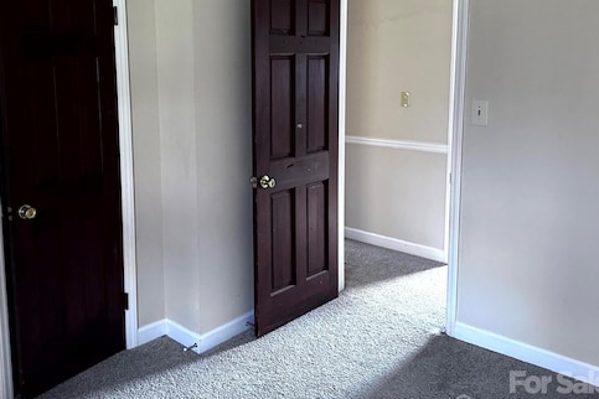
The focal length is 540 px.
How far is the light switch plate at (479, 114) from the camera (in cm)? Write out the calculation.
Edges: (480, 100), (479, 126)
Physical span ≈ 13.3 cm
Span in pixels = √((480 − 479)² + (126 − 100)²) = 26 px
Distance from the camera = focal length × physical span / span in pixels = 540 × 13.3 / 26 = 276.2 cm
